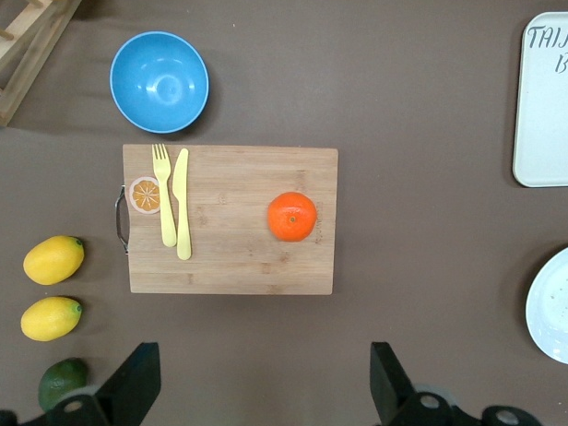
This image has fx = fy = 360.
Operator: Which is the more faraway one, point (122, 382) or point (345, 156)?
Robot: Point (345, 156)
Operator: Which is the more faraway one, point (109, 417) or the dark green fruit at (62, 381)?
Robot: The dark green fruit at (62, 381)
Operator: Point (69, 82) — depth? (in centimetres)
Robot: 53.5 centimeters
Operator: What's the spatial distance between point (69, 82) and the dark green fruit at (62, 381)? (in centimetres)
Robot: 45.7 centimeters
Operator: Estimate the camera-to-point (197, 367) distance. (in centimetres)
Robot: 60.9 centimeters
